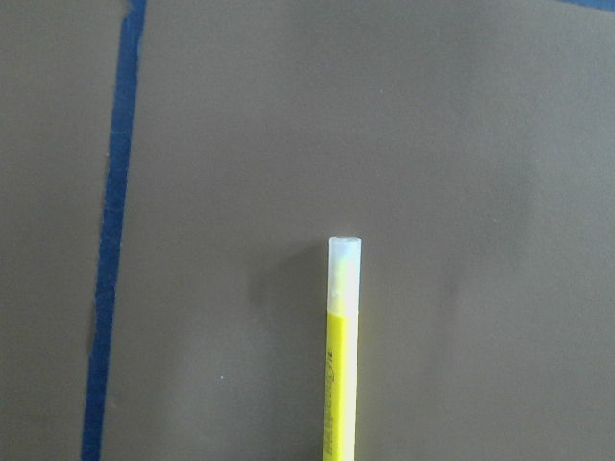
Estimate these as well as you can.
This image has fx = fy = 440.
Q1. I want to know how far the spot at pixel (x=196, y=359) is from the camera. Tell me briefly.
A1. I'd estimate 8.8 in.

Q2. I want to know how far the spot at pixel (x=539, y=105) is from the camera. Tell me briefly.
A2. Around 8.3 in.

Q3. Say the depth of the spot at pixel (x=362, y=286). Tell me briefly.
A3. Looks like 8.6 in.

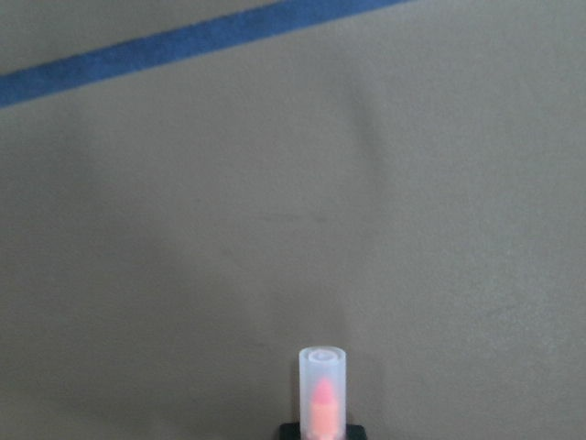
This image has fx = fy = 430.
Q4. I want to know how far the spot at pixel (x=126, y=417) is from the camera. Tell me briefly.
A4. I'd estimate 6.1 in.

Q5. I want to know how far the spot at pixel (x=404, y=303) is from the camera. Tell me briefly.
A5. Around 6.0 in.

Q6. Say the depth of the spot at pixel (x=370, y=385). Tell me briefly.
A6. Looks like 6.1 in.

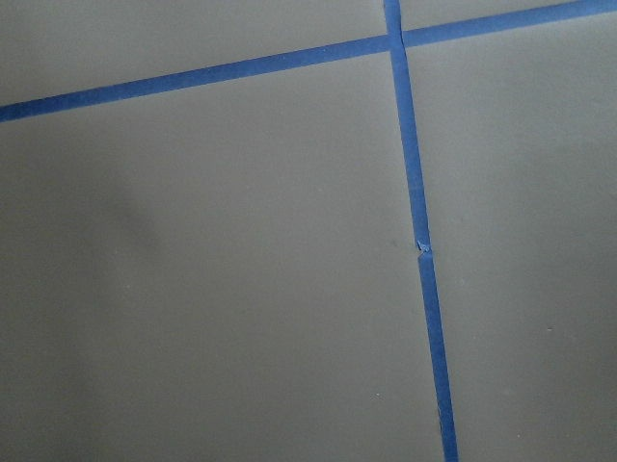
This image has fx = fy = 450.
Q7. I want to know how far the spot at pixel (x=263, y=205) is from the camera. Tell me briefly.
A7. I'd estimate 11.9 in.

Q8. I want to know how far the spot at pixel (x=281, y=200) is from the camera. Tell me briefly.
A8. Around 11.8 in.

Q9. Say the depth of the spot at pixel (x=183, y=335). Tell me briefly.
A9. Looks like 12.4 in.

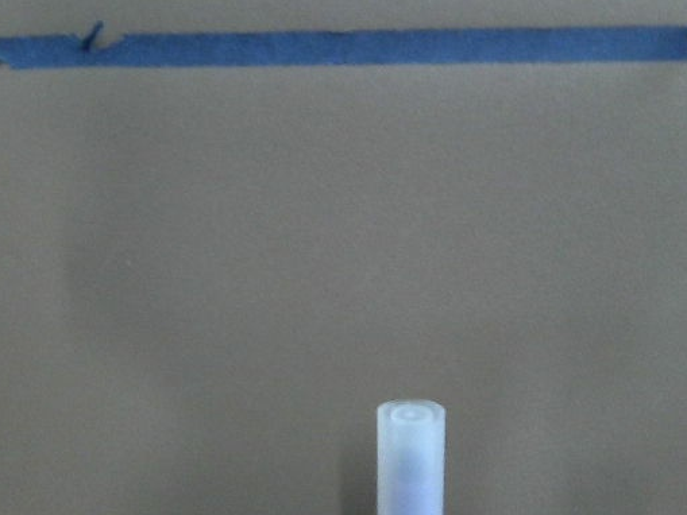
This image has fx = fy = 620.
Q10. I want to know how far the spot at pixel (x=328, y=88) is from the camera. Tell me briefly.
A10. I'd estimate 7.4 in.

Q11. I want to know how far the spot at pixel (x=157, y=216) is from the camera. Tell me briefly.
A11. Around 7.7 in.

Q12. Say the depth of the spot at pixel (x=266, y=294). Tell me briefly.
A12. Looks like 7.7 in.

